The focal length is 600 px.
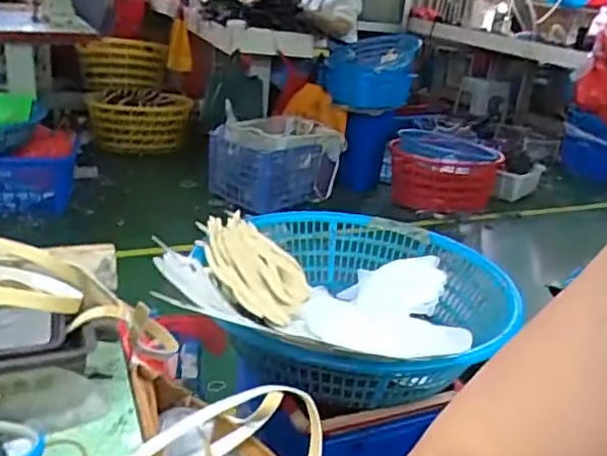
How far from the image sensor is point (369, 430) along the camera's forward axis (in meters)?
0.877

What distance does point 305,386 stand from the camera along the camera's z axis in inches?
33.29

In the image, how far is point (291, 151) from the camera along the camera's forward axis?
2.671 meters

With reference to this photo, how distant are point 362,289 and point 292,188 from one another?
1.687 metres

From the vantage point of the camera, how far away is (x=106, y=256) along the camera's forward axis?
57.5cm

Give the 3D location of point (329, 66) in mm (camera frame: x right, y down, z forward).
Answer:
(124, -778, 2871)

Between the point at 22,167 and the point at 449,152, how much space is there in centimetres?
184.0

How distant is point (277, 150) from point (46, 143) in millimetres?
937

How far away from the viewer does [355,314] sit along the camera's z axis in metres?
1.114

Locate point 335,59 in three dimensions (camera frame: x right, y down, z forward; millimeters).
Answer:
(153, -807, 2868)

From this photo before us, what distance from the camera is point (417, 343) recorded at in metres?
1.065

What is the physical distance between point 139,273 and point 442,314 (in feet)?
4.760

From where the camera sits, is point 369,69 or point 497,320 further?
point 369,69

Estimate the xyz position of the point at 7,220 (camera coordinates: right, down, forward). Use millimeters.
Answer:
(-1241, -31, 2582)

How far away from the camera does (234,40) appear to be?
262.3 centimetres

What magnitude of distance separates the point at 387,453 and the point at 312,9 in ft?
7.638

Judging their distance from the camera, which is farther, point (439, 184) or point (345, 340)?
point (439, 184)

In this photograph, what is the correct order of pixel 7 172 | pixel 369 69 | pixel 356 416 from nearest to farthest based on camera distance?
pixel 356 416 < pixel 7 172 < pixel 369 69

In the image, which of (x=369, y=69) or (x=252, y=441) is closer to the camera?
(x=252, y=441)

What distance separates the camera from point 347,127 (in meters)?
2.809

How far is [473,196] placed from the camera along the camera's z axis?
283.3 centimetres

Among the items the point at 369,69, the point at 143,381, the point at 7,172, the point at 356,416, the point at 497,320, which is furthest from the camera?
the point at 369,69

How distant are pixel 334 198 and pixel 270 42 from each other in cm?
80.2
